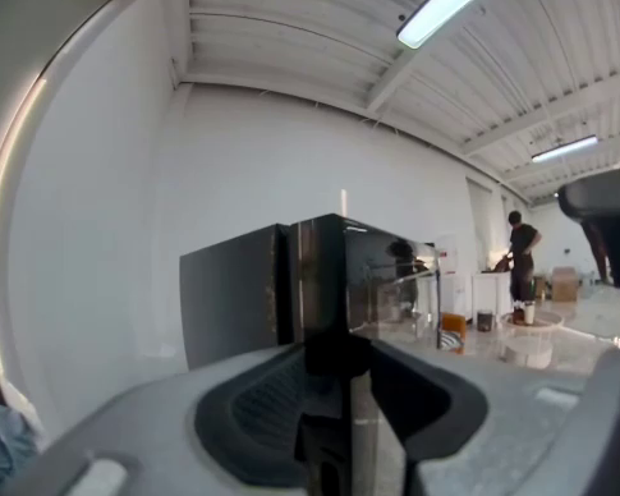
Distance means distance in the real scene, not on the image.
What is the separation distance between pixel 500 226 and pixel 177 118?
17.455 ft

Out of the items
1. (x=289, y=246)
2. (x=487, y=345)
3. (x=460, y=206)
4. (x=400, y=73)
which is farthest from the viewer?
(x=460, y=206)

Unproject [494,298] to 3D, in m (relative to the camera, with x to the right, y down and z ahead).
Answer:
(2.512, 0.711, 1.927)

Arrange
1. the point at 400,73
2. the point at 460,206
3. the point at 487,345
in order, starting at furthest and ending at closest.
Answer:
the point at 460,206 → the point at 487,345 → the point at 400,73

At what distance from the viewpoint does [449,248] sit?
184.6cm

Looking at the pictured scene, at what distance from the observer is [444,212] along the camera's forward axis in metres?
2.215

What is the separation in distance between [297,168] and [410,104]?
5.293 ft

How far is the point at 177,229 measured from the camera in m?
1.339

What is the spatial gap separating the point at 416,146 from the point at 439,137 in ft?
1.517

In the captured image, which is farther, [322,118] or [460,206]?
[460,206]

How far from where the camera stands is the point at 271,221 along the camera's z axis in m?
1.570

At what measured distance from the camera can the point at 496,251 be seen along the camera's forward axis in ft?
8.867

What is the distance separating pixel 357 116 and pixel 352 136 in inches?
12.63

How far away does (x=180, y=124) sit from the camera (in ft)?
4.544

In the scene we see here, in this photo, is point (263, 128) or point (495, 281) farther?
point (495, 281)

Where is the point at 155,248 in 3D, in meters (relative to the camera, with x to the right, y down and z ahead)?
(-1.158, 0.004, 1.267)

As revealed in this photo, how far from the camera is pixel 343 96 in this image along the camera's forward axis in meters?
1.709

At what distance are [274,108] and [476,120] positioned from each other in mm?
2590

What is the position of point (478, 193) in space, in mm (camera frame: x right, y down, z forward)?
(3001, -999, 2646)

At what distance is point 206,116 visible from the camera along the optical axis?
1459 millimetres

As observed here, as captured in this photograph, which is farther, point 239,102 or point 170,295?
point 239,102

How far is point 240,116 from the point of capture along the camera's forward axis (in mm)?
1555

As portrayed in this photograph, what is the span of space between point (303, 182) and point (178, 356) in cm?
175.6
